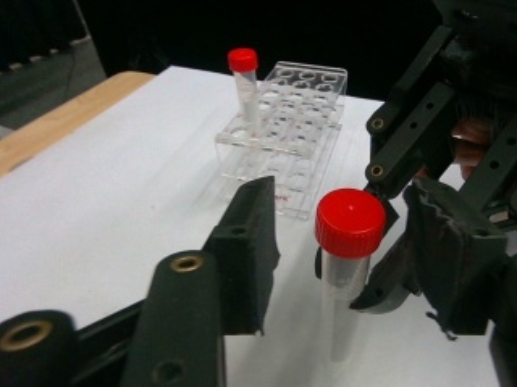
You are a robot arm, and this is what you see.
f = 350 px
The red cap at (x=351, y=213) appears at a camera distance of 11 cm.
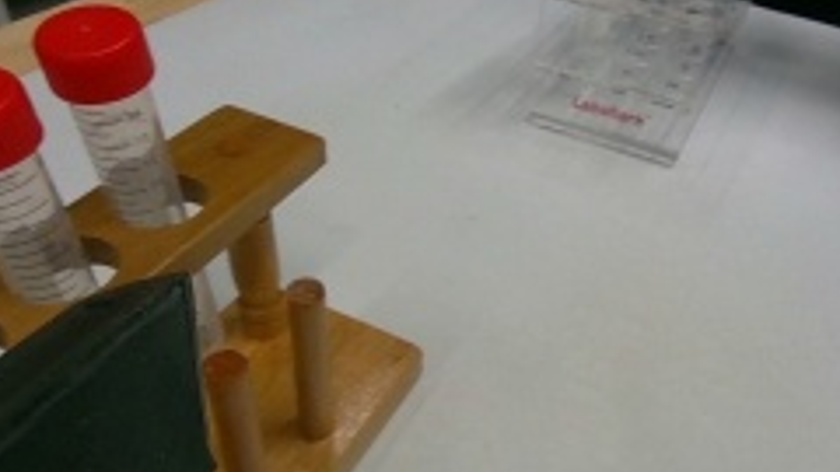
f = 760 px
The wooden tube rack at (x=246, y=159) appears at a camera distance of 20 cm.
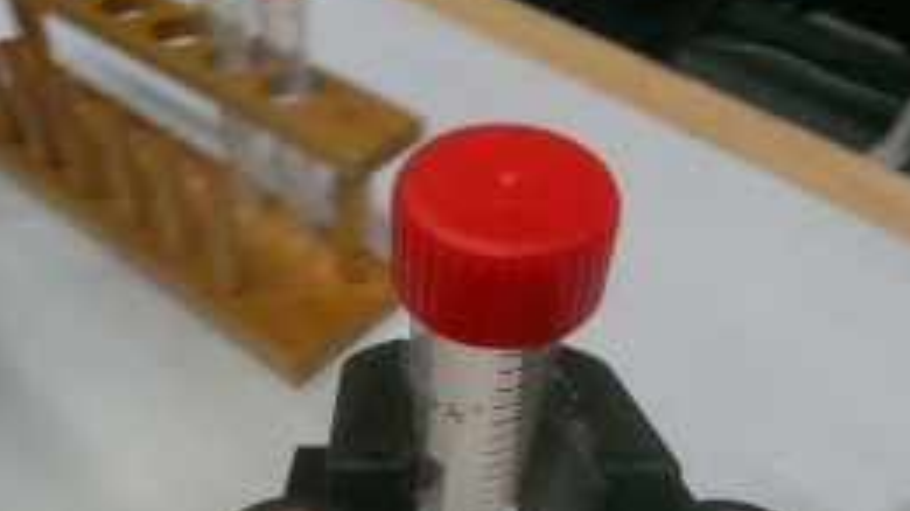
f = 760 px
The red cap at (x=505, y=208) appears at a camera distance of 6 cm.
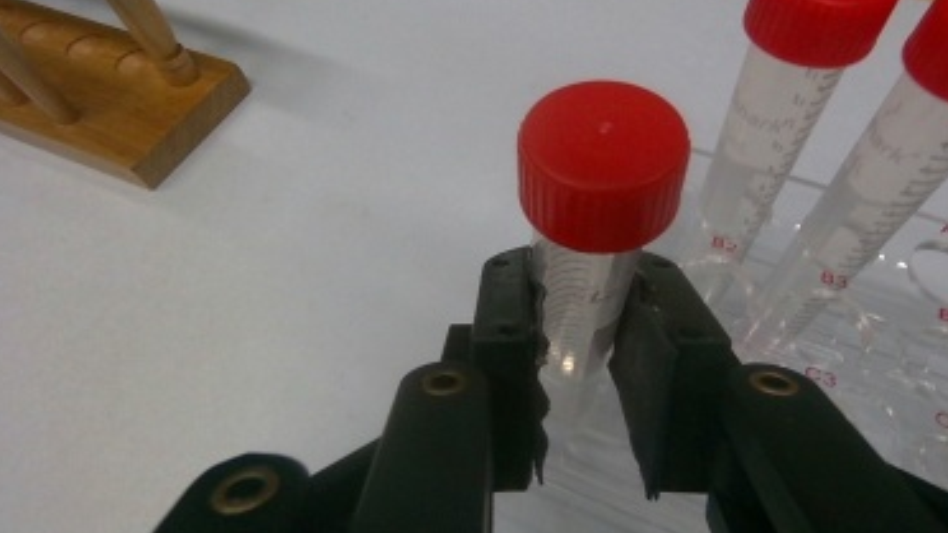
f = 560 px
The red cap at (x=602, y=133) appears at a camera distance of 6 cm.
